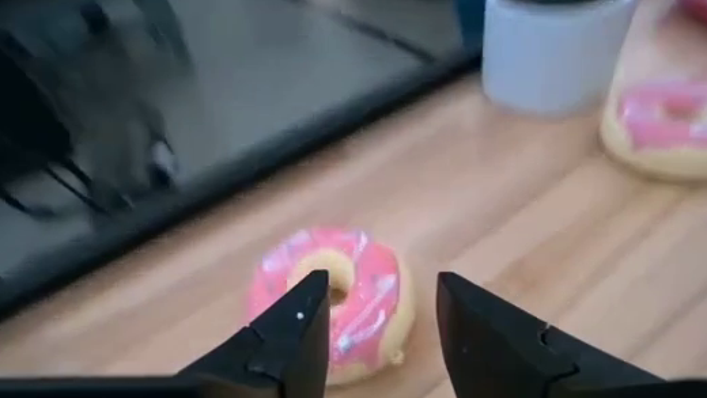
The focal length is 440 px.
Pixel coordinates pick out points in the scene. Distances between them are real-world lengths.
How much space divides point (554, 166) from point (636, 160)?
45mm

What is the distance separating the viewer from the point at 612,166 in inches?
11.03

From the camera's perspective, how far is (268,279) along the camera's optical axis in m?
0.21

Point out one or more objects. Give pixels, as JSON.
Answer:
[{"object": "pink sprinkled donut", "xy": [335, 294]}]

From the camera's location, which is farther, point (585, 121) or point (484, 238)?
point (585, 121)

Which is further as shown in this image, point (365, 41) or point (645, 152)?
point (365, 41)

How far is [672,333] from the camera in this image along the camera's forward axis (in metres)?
0.20

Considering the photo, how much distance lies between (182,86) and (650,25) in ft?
7.90

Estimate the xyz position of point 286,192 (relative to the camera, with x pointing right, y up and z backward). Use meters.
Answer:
(-0.047, 0.004, -0.306)

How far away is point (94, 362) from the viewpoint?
225 millimetres

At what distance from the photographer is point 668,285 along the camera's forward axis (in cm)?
21.4

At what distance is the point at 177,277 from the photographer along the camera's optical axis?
26.1cm

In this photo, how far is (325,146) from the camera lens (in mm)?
331

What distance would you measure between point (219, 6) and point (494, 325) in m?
3.46

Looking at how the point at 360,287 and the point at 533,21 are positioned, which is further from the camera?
the point at 533,21

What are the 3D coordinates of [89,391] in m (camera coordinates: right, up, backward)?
(-0.021, -0.015, -0.034)

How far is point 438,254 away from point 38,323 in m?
0.24

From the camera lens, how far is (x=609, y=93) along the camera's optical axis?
13.32 inches
